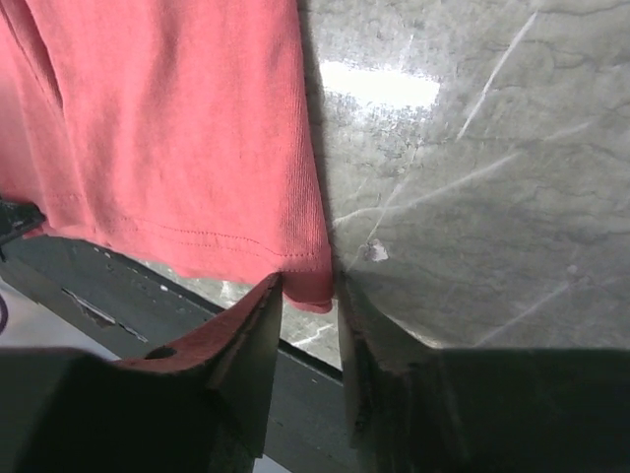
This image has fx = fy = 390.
[request] Given pixel (x=331, y=98) and pixel (x=395, y=344), return the one farther from the camera.
[reply] pixel (x=331, y=98)
[request] Given pixel (x=376, y=258) and pixel (x=286, y=64), return the one farther from the camera.
[reply] pixel (x=376, y=258)
[request] how far away is pixel (x=454, y=186) from the camera in this shot
I need it in m.
[reply] Roughly 0.110 meters from the viewpoint.
[request] Depth reading at pixel (x=392, y=54), in m?
[reply] It's 0.102 meters away.
[request] Camera distance of pixel (x=535, y=193), in m?
[reply] Around 0.100 meters.
